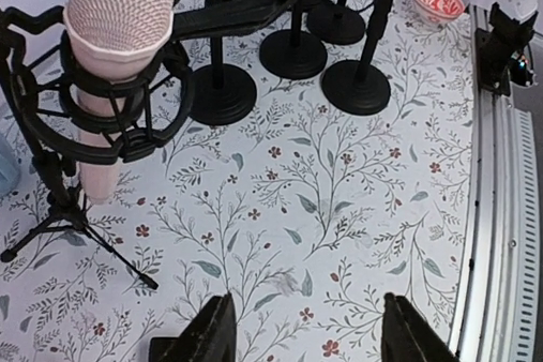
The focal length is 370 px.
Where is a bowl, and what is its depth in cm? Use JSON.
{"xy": [440, 6], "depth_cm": 72.9}
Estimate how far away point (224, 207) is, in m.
0.42
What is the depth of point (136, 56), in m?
0.15
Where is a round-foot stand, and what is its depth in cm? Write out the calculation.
Location: (357, 95)
Opposite edges: (322, 77), (389, 98)
Size in the image = sqrt((389 - 322)**2 + (98 - 77)**2) = 70 px
Physical size ~ 10.8 cm
Distance from the camera = focal length * physical size / size in the image = 370 * 10.8 / 70 = 57.1 cm
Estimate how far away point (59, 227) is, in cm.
36.3
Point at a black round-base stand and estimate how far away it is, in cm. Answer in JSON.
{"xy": [292, 55], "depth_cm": 58.1}
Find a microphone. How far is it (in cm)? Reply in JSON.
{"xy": [119, 10], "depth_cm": 13.7}
